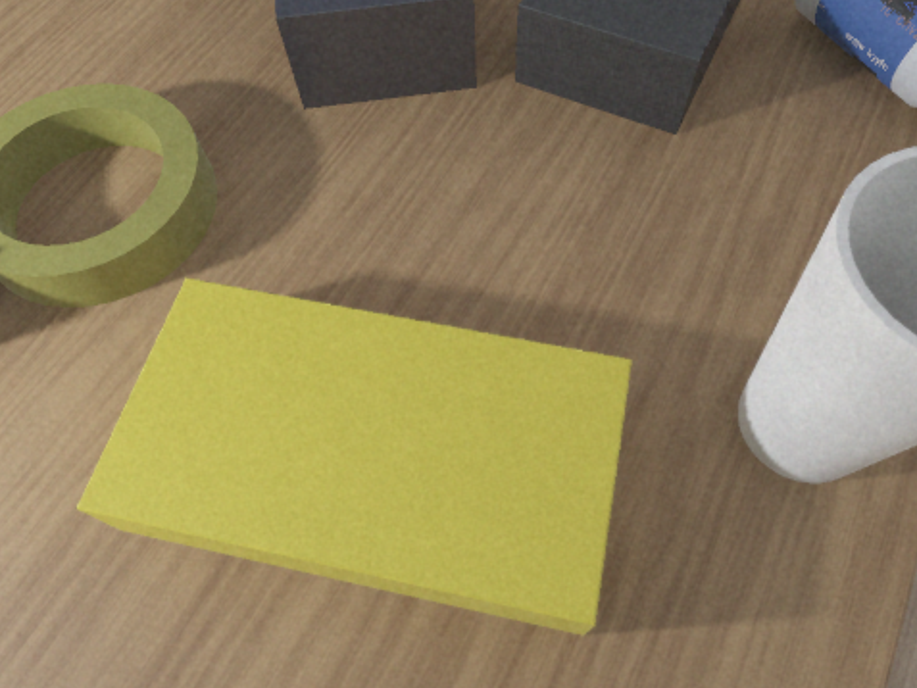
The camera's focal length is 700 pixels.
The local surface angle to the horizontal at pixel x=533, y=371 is 0°.
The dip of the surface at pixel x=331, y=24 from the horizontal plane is 90°.
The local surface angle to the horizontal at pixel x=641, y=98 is 90°.
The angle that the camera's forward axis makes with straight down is 28°.
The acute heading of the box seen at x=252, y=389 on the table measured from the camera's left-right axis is 13°.
